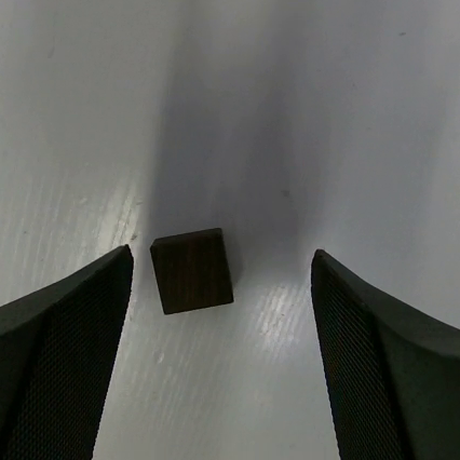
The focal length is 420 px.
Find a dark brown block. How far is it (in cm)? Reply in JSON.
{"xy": [192, 270], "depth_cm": 17.3}
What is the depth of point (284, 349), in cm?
19.4
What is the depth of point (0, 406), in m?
0.068
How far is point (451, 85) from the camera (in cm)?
17.9
